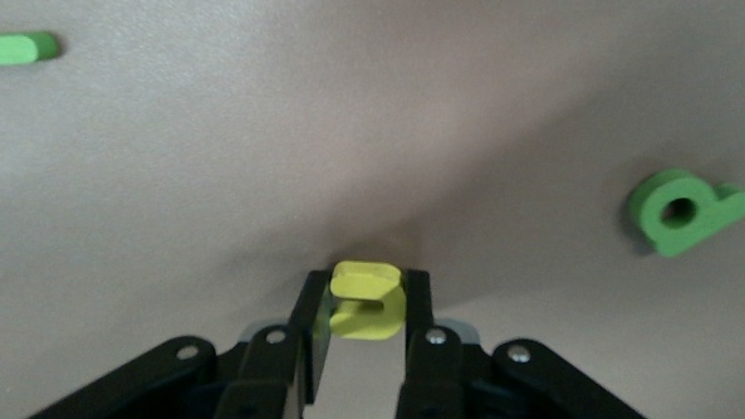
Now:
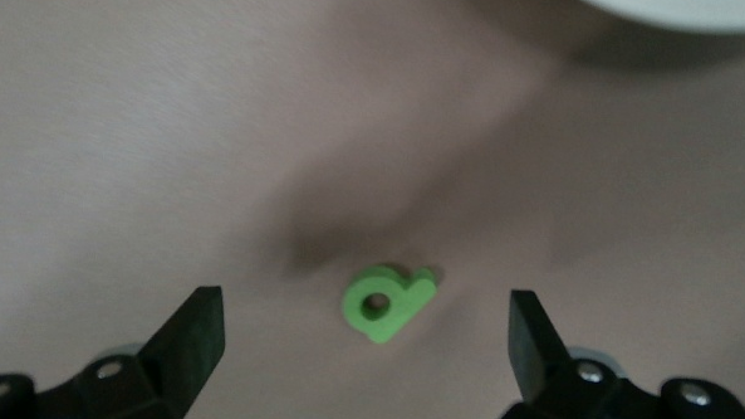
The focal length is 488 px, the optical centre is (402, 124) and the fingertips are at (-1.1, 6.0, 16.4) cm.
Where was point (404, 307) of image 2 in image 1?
[712, 219]
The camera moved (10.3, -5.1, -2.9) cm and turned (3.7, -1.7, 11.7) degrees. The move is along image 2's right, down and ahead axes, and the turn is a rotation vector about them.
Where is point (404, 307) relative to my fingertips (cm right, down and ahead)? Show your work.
In image 1: (712, 219)
Lens distortion: small
With the camera's turn undone = (712, 219) rotated by (-3.7, 1.7, -11.7) degrees = (753, 185)
Parallax in x = 753 - 404 = 349 px
Pixels from centre = 753 - 402 = 351 px
Depth = (focal length * move right - pixels from centre * move ahead) / parallax = (488 * 10.3 - 351 * (-2.9)) / 349 = (5026.4 - (-1017.9)) / 349 = 6044.3 / 349 = 17.3 cm
Right of the camera = (x - centre x) * depth / focal length = (404 - 402) * 17.3 / 488 = 0.1 cm
Down from the camera = (y - centre y) * depth / focal length = (307 - 124) * 17.3 / 488 = 6.5 cm
Offset = (right, down, depth) - fingertips = (0.1, 6.5, 17.3) - (-1.1, 6.0, 16.4) = (1.2, 0.5, 0.9) cm
Between the fingers? maybe
